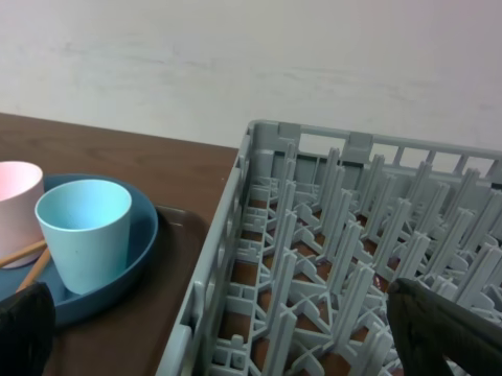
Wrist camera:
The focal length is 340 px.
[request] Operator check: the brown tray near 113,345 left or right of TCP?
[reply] Left
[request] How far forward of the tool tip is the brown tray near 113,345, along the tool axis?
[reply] 119 mm
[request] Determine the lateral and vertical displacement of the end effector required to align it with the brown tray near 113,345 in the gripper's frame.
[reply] Left: 80 mm; down: 154 mm
